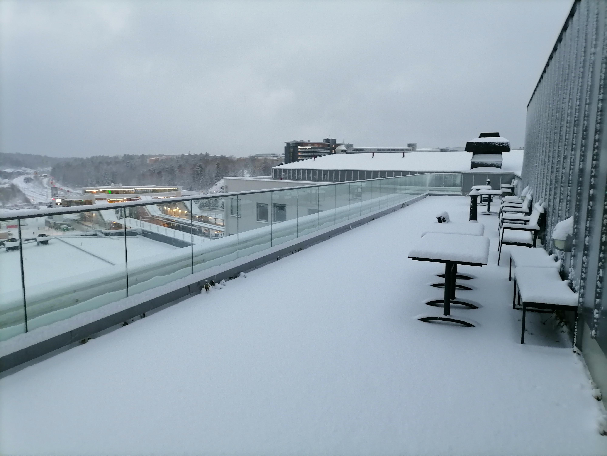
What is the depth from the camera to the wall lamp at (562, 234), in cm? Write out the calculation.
Edges: (570, 216), (568, 251)
Physical size across the line of sight ≈ 36.2 cm
Apparent size = √((570 - 568)² + (251 - 216)²) = 35 px
Focal length ≈ 410 px
Depth = focal length × physical size / apparent size = 410 × 36.2 / 35 = 424.1 cm
